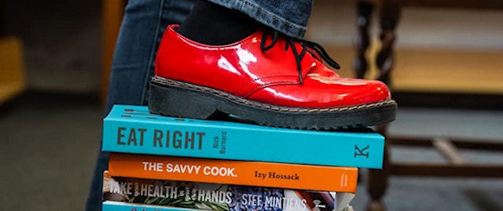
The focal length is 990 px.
est. distance the teal book seen at column 236, row 140 to the red patent leather shoe seen at column 262, row 84 (inches)	3.2
the red patent leather shoe seen at column 262, row 84 est. width (inches)	3.3
length (the orange book seen at column 233, row 172) (inches)	8.7
distance between the welt stitching on shoe seen at column 260, row 104 and the black rubber sole of shoe seen at column 259, row 111 (inches)	0.3
the teal book seen at column 236, row 140 length (inches)	9.7
